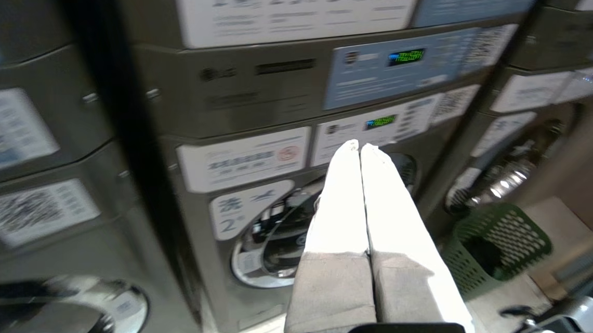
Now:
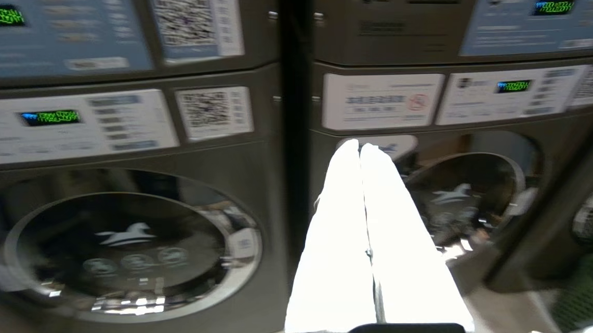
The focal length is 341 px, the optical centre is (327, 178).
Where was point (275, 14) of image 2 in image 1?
[93, 96]
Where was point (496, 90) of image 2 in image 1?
[364, 128]
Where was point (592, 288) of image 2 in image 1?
[462, 248]
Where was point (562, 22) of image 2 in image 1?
[416, 67]
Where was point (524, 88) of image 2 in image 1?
[390, 121]
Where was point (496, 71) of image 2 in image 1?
[361, 114]
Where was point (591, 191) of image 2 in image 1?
[455, 178]
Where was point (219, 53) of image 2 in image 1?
[20, 157]
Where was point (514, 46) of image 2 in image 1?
[375, 93]
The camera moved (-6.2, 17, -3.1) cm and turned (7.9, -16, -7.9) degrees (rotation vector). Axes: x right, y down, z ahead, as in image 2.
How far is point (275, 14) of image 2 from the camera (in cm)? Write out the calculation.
Match in image 1: (93, 96)
Lens distortion: small
Without the rotation = (93, 96) rotated by (-7.9, 16, 7.9) degrees = (225, 131)
Disparity in y = 131 - 14 = 117 px
Pixels from centre = 131 - 178 = -47 px
Depth = (focal length × move down - pixels from centre × move ahead) / disparity = (341 × 17 - (-47) × (-3.1)) / 117 = (5797 - 145.7) / 117 = 5651.3 / 117 = 48.3 cm
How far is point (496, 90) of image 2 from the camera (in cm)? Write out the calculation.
Match in image 1: (364, 128)
Lens distortion: small
Without the rotation = (364, 128) rotated by (-7.9, 16, 7.9) degrees = (469, 186)
Disparity in y = 186 - 90 = 96 px
Pixels from centre = 186 - 178 = 8 px
Depth = (focal length × move down - pixels from centre × move ahead) / disparity = (341 × 17 - 8 × (-3.1)) / 96 = (5797 - (-24.8)) / 96 = 5821.8 / 96 = 60.6 cm
